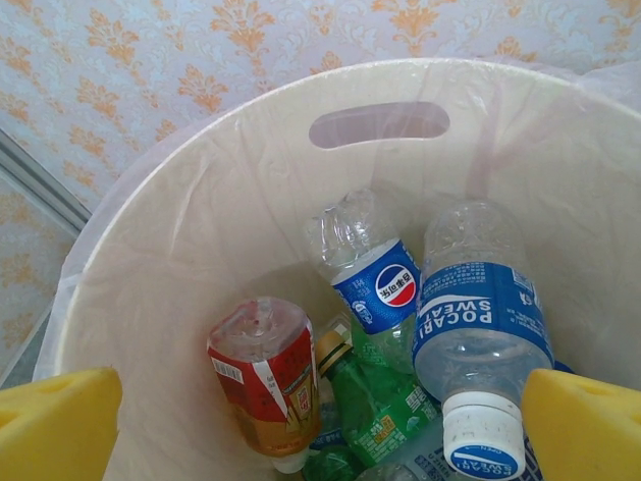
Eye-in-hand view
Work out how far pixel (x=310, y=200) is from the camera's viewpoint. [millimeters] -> 298 millimeters
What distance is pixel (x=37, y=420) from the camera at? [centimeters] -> 7 centimeters
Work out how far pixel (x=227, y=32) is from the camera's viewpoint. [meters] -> 0.35 meters
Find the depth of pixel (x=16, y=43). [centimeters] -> 41 centimeters
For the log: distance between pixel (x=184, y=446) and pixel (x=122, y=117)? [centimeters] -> 40 centimeters
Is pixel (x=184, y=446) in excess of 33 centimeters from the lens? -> no
